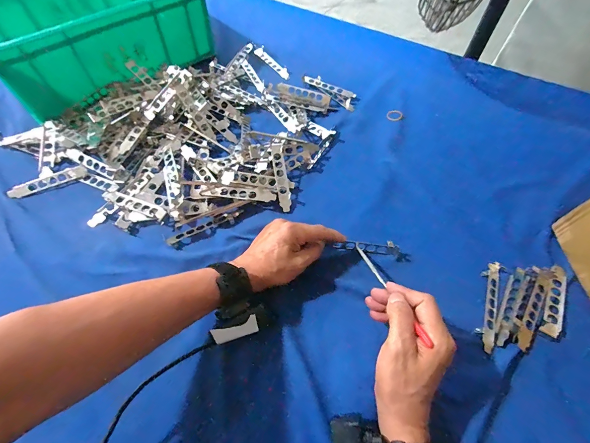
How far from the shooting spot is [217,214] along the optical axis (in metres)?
0.46

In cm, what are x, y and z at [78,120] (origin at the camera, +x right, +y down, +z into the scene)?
(-40.7, -19.0, 55.1)

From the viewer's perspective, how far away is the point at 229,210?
46.0 cm

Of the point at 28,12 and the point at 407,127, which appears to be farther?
the point at 28,12

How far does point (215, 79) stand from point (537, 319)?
667 millimetres

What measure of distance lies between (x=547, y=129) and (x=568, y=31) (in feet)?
1.15

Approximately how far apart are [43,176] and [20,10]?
452 mm

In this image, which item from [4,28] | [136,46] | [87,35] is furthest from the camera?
[4,28]

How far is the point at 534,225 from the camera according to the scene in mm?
452

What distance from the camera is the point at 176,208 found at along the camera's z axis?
44.4cm

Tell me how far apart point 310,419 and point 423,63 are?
0.76 meters

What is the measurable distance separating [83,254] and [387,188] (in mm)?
483

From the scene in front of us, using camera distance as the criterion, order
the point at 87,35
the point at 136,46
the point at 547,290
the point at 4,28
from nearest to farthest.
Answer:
the point at 547,290 → the point at 87,35 → the point at 136,46 → the point at 4,28

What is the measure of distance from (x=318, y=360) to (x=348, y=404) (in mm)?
55

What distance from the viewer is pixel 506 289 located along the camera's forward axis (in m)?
0.40

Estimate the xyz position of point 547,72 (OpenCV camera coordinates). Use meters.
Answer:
(0.683, -0.404, 0.800)

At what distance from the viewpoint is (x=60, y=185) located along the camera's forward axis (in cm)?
48.9

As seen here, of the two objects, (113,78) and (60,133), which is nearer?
(60,133)

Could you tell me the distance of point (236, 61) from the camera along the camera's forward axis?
0.67 m

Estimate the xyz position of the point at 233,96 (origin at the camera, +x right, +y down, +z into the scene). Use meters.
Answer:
(-0.126, -0.256, 0.604)

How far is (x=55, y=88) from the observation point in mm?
547

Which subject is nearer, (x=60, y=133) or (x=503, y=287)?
(x=503, y=287)

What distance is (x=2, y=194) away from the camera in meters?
0.48
